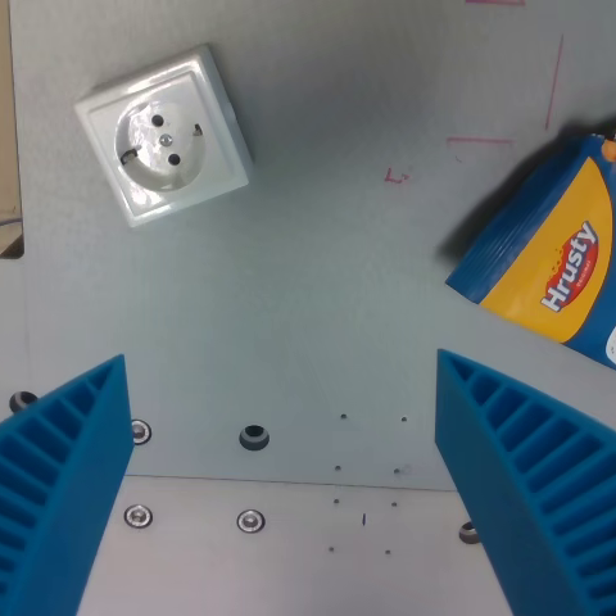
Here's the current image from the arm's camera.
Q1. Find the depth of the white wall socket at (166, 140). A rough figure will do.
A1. about 32 centimetres

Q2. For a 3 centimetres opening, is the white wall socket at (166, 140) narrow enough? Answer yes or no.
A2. no

